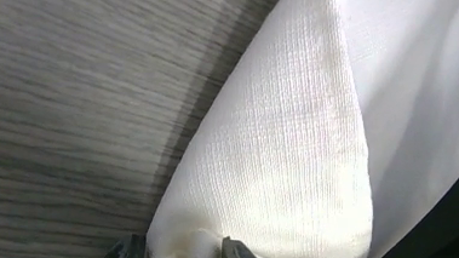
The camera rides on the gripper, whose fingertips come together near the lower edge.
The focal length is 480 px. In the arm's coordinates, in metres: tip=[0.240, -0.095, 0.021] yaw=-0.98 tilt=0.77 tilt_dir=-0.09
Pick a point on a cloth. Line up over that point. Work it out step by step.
Cloth: pixel (412, 32)
Going straight down, the gripper lands at: (183, 249)
Gap right in the picture ≈ 0.109 m
Gap up in the picture ≈ 0.066 m
Picture right, in the arm's axes = (cos(yaw), sin(yaw)) = (cos(-0.98), sin(-0.98)) = (0.557, -0.830)
Picture up, in the arm's axes = (-sin(yaw), cos(yaw)) = (0.830, 0.557)
Move = gap right × picture right + gap up × picture up = 0.109 × (0.557, -0.830) + 0.066 × (0.830, 0.557) = (0.115, -0.054) m
Target = tip + move = (0.240, -0.095) + (0.115, -0.054) = (0.355, -0.149) m
Length of the move = √(0.115² + (-0.054)²) = 0.127 m
Lined up before the move (within 0.02 m)? 0.127 ≥ 0.02, so no
